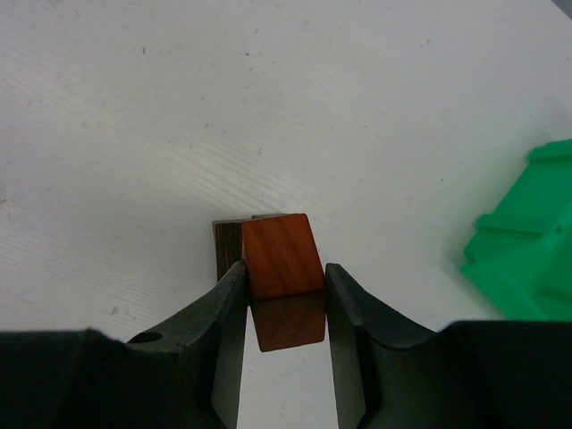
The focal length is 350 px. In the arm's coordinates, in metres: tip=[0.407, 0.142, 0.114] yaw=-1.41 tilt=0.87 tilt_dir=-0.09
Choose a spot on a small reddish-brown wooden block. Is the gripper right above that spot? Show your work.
Small reddish-brown wooden block: at (287, 281)
Going straight down, the gripper lands at: (289, 262)
Error right in the picture: about -0.006 m
Error up in the picture: about -0.004 m
Picture right, in the arm's axes = (cos(yaw), sin(yaw)) = (cos(-1.41), sin(-1.41)) = (0.160, -0.987)
Picture up, in the arm's axes = (-sin(yaw), cos(yaw)) = (0.987, 0.160)
Move = error right * picture right + error up * picture up = -0.006 * (0.160, -0.987) + (-0.004) * (0.987, 0.160) = (-0.005, 0.005) m
New position = tip + move = (0.407, 0.142) + (-0.005, 0.005) = (0.402, 0.147) m
Length of the move = sqrt((-0.005)^2 + 0.005^2) = 0.007 m
Lined up (within 0.02 m)? 0.007 < 0.02, so yes
